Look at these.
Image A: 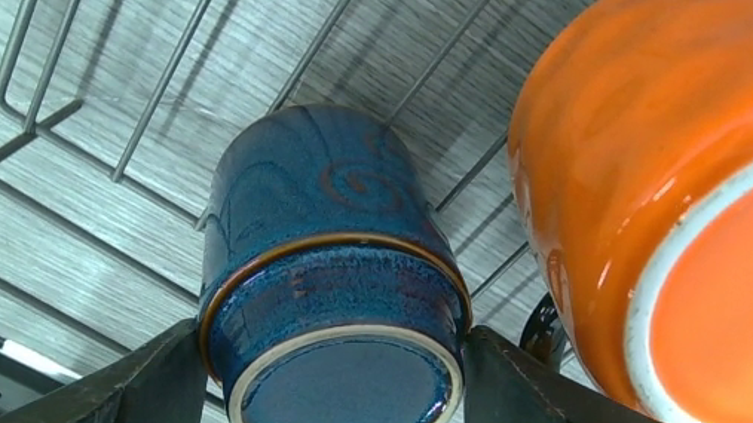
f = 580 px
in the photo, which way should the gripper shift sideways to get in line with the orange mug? Right.
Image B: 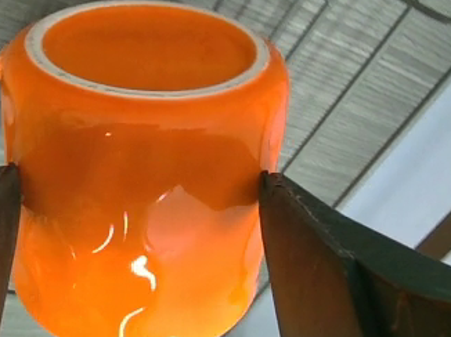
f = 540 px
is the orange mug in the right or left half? Left.
